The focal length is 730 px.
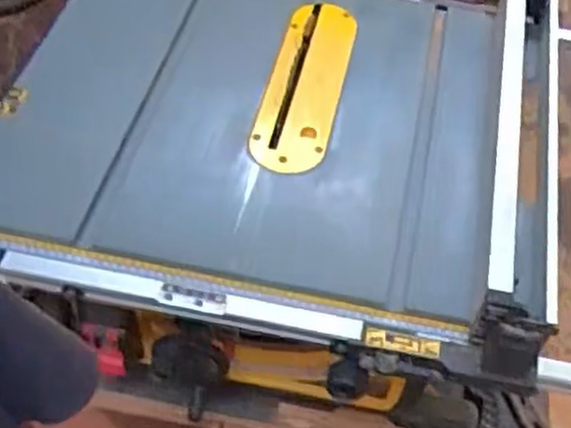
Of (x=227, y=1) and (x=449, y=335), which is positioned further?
(x=227, y=1)

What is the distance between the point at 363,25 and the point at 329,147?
28.1 centimetres

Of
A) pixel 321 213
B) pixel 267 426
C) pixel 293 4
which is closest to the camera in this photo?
pixel 321 213

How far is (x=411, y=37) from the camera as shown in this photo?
45.03 inches

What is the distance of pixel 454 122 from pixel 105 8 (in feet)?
1.948

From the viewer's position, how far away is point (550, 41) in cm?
112.1

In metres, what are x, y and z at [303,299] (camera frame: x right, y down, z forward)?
(0.020, 0.095, 0.813)

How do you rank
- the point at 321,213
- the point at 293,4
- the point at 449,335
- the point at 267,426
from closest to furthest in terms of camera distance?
the point at 449,335
the point at 321,213
the point at 267,426
the point at 293,4

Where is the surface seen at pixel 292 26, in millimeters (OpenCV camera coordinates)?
(12, -275, 1118)

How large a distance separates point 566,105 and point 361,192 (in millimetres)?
1904

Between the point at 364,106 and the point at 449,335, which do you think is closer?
the point at 449,335

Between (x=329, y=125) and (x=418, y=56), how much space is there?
262 millimetres

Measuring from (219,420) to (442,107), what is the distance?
574 mm

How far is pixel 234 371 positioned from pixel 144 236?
0.224 meters

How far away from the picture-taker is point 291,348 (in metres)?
0.999

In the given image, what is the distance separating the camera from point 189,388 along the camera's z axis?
1058 mm

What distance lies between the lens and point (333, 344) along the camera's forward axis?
0.793 metres

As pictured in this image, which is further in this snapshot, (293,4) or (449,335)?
(293,4)

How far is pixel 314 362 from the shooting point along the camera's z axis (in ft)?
3.266

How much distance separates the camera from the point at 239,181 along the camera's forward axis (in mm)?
933

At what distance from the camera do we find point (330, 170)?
0.957 m

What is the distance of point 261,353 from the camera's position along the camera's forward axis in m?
1.010

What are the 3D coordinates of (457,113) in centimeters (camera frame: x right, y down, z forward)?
(26.4, -15.4, 111.8)
